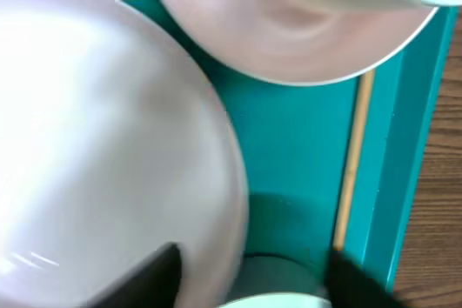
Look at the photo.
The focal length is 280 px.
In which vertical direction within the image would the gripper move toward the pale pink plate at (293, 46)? up
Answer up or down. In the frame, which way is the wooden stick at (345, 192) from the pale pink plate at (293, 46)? down
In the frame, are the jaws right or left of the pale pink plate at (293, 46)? left
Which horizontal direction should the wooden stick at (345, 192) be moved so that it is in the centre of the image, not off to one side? left
